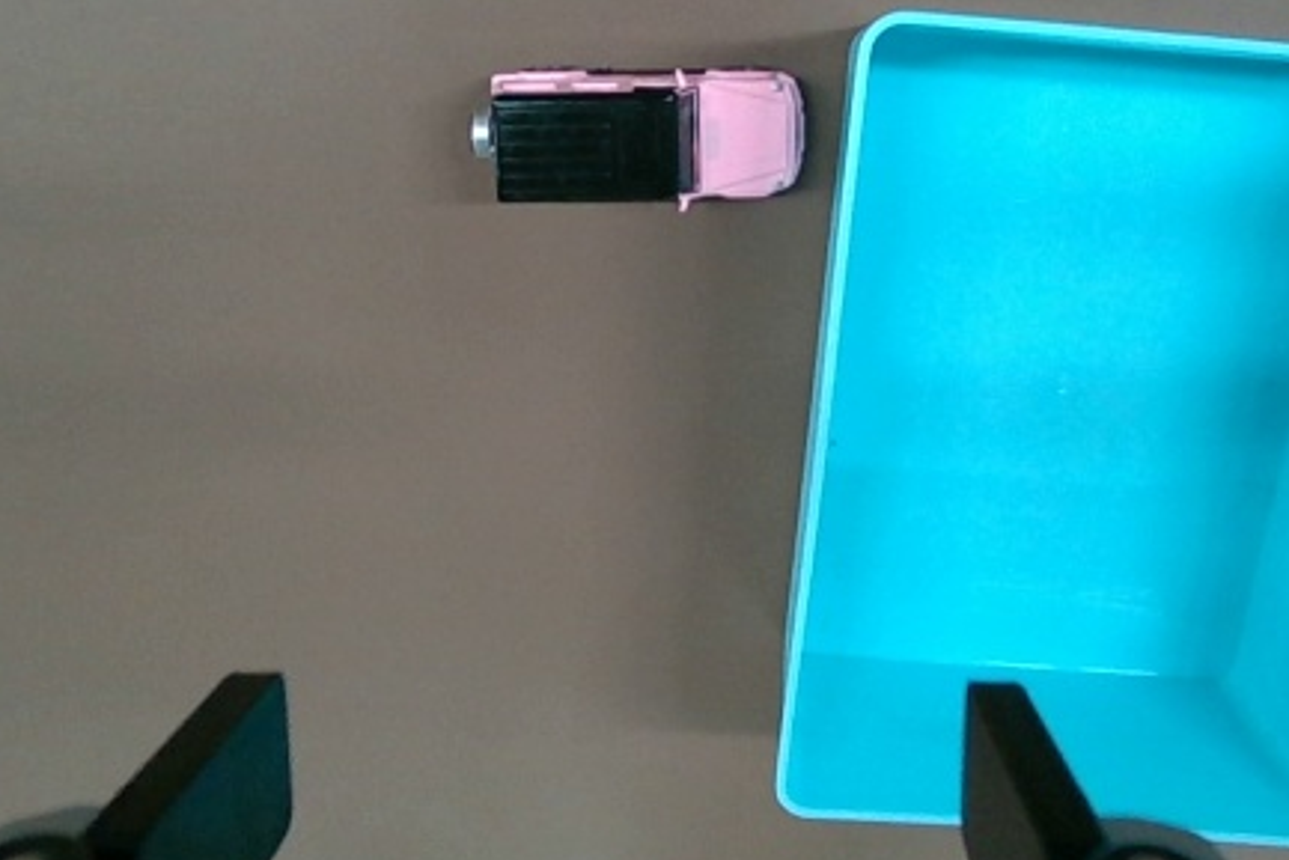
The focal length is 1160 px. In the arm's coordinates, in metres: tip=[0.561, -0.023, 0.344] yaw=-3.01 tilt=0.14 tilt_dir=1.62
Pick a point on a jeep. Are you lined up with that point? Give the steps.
Jeep: pixel (641, 138)
Going straight down, the gripper lands at: (687, 222)
Gap right in the picture ~ -0.017 m
Gap up in the picture ~ 0.042 m
Picture right, in the arm's axes = (cos(yaw), sin(yaw)) = (cos(-3.01), sin(-3.01)) = (-0.991, -0.131)
Picture up, in the arm's axes = (-sin(yaw), cos(yaw)) = (0.131, -0.991)
Move = gap right * picture right + gap up * picture up = -0.017 * (-0.991, -0.131) + 0.042 * (0.131, -0.991) = (0.022, -0.039) m
Goal = tip + move = (0.561, -0.023) + (0.022, -0.039) = (0.583, -0.062) m
Length of the move = sqrt(0.022**2 + (-0.039)**2) = 0.045 m
Lined up (within 0.02 m)? 0.045 >= 0.02, so no
